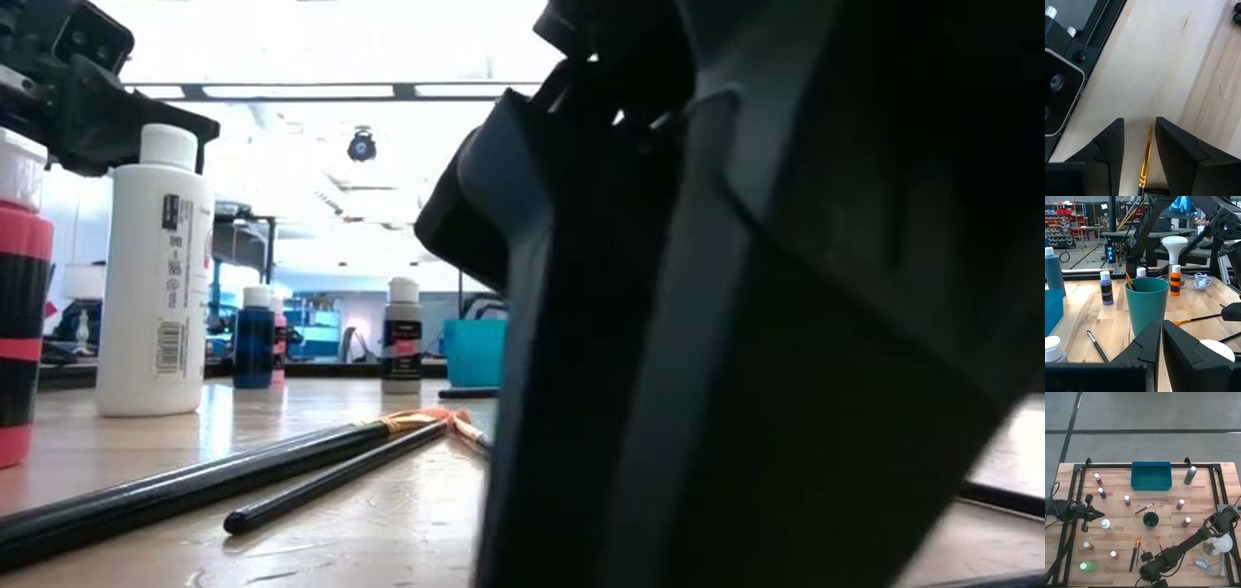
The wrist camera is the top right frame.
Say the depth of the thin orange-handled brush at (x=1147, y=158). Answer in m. It's 0.10 meters away.
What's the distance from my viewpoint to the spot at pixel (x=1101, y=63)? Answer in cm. Around 11 centimeters.
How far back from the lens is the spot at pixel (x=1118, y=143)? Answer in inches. It's roughly 3 inches from the lens.
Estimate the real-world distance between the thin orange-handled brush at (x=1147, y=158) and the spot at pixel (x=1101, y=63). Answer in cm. About 6 centimeters.
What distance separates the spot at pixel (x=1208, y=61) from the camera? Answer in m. That's 0.10 meters.
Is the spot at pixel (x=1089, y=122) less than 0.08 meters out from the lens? no
